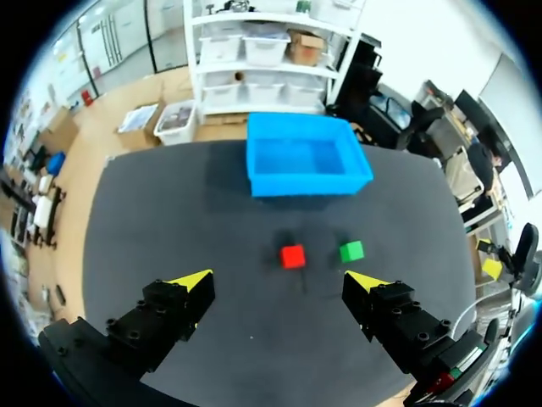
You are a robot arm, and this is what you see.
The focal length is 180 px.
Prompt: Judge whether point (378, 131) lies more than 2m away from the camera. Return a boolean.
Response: false

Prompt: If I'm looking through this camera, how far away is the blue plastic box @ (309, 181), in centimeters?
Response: around 29.7cm

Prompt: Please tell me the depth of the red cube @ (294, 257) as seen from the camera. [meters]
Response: around 0.263m

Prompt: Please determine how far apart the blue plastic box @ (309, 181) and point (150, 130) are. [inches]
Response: around 55.4in

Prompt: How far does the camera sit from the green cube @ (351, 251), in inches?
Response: around 11.0in

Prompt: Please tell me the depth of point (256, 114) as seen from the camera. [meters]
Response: around 0.329m

